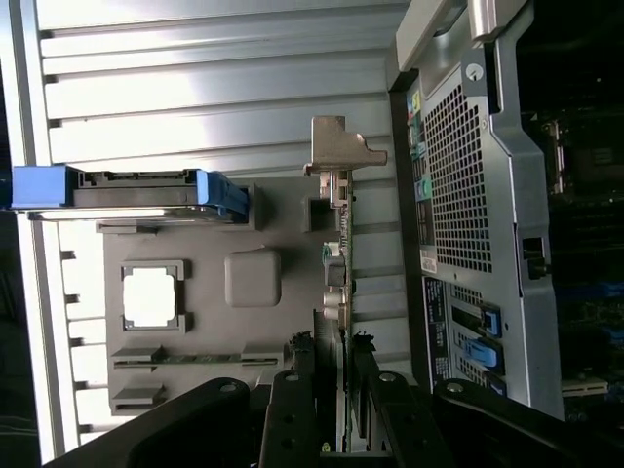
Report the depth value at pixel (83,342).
34.9 centimeters.

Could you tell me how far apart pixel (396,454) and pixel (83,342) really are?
36.0 centimeters.

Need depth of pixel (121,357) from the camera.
31.8 centimeters.

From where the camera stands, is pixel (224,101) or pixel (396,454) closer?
Pixel (396,454).

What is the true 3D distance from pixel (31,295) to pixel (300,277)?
24.5 centimeters.

